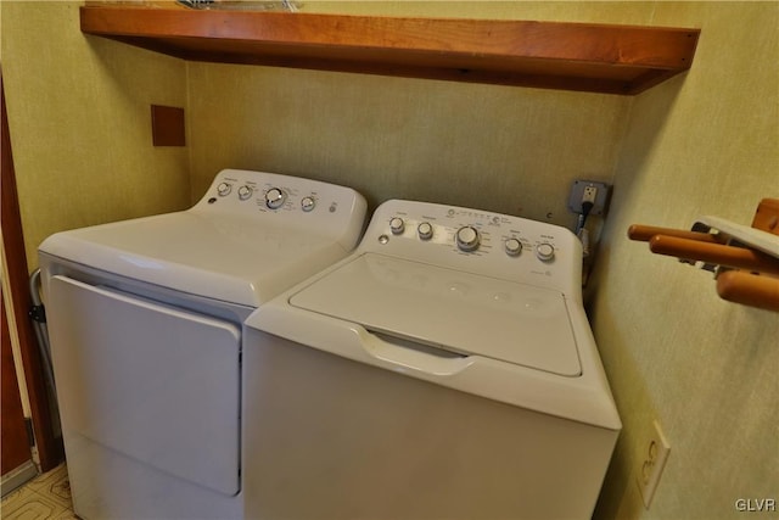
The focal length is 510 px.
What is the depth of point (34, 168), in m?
1.423
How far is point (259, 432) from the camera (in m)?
1.139
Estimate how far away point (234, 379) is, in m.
1.150
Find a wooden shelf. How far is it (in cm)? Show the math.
Location: (412, 44)
Opposite edges: (80, 20), (689, 63)
Size in pixels = √((689 - 80)² + (63 - 20)²) = 611 px
Actual size ≈ 160.0 cm
Distance = focal length · actual size / size in pixels = 510 · 160.0 / 611 = 133.6 cm
